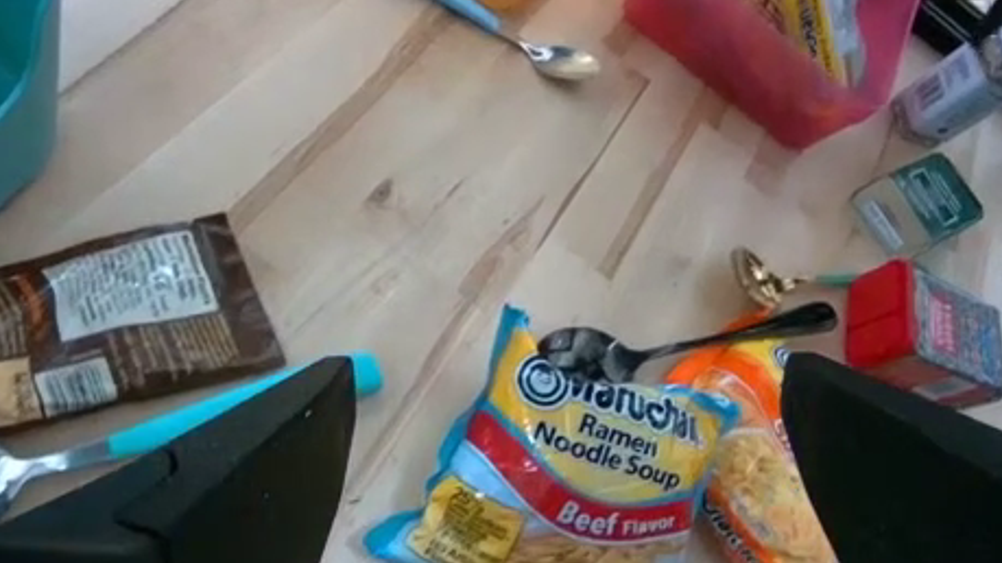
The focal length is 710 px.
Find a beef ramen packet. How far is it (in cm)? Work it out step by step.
Location: (549, 526)
Opposite edges: (449, 434), (690, 525)
Apparent span = √((690 - 449)² + (525 - 434)²) = 258 px
Real span ≈ 10.9 cm
Depth = focal length · real span / apparent span = 710 · 10.9 / 258 = 30.0 cm
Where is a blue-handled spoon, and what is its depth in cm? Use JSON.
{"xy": [562, 64], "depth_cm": 44.2}
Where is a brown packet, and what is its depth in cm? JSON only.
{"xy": [97, 326], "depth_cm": 27.4}
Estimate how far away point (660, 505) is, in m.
0.291
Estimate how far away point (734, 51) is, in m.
0.467
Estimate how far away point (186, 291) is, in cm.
30.1
